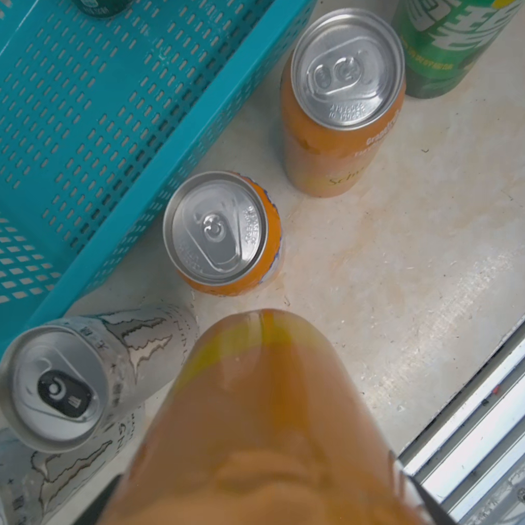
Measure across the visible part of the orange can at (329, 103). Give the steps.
Real size ≈ 5.8 cm
Edge pixels: (281, 103), (402, 103)
Size in the image = 402 - 281 = 121 px
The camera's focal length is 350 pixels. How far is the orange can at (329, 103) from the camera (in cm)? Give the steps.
Depth = focal length * real size / size in the image = 350 * 5.8 / 121 = 16.8 cm
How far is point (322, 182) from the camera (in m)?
0.23
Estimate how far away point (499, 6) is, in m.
0.17
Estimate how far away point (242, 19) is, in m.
0.28
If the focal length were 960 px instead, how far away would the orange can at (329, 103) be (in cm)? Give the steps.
Depth = focal length * real size / size in the image = 960 * 5.8 / 121 = 46.0 cm
